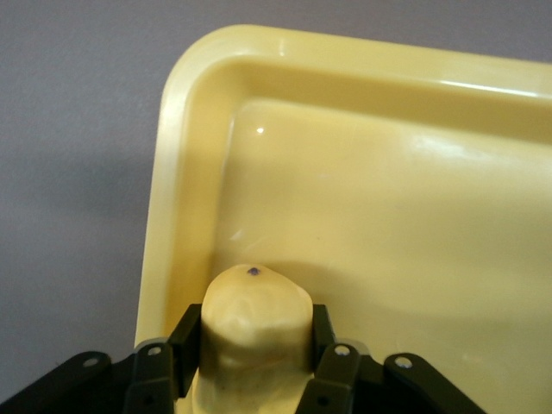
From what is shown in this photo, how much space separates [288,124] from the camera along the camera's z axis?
0.552 feet

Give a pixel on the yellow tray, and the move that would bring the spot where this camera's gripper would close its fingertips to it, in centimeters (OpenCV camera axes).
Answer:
(181,112), offset (-3.7, -11.0, -0.3)

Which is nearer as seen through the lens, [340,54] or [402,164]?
[340,54]

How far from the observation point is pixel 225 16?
0.171 m

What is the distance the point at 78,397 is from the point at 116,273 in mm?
112

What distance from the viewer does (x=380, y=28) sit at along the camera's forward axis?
6.18 inches

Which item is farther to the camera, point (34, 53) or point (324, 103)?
point (34, 53)

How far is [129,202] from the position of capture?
0.192 m

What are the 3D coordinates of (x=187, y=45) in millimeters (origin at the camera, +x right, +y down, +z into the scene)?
(-48, -87, 175)

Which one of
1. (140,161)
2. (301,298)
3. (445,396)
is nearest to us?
(445,396)

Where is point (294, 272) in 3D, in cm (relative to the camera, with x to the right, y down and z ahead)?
(0.8, 3.3, 17.8)

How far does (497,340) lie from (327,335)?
10.1 cm

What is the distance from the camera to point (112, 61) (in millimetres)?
182

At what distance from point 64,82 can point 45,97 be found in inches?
0.61

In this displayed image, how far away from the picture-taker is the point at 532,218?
0.158m

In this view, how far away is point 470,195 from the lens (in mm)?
163

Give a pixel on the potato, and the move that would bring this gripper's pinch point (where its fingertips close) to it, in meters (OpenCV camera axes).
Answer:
[255, 332], offset (0.002, -0.017, -0.041)

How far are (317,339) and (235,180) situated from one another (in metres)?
0.090

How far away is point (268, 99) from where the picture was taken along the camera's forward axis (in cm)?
16.7
